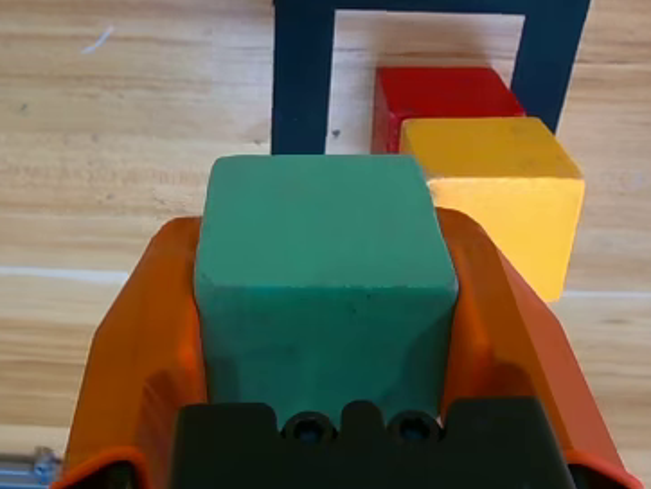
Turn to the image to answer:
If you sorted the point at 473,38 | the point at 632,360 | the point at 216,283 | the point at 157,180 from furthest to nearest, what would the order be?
the point at 632,360, the point at 157,180, the point at 473,38, the point at 216,283

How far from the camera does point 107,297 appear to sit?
0.289 metres

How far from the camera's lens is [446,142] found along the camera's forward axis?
0.193 metres

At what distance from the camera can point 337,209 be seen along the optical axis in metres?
0.121

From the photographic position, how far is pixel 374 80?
24.2 cm

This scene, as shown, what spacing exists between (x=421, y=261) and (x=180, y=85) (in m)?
0.155

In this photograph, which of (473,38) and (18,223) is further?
(18,223)

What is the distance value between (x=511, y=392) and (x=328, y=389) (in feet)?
0.109

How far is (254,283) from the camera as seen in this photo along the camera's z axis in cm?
10.7

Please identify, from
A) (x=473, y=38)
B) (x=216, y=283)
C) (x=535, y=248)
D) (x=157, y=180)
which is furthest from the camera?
(x=157, y=180)

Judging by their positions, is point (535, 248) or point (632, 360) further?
point (632, 360)

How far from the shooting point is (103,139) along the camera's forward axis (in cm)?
25.0

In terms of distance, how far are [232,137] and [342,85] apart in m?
0.043

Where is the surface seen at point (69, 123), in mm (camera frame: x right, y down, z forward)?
(-92, -44, 246)

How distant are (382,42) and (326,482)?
0.621 ft

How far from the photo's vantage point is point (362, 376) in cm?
11.9

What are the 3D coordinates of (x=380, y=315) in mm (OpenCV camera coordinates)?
(8, 11, 111)

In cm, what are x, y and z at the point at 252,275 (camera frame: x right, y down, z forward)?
(-1.1, 0.5, 10.8)

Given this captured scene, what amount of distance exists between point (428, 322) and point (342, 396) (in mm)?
21

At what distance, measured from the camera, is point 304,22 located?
0.230 meters

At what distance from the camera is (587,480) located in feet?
0.287

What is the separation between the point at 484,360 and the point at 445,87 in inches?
5.67
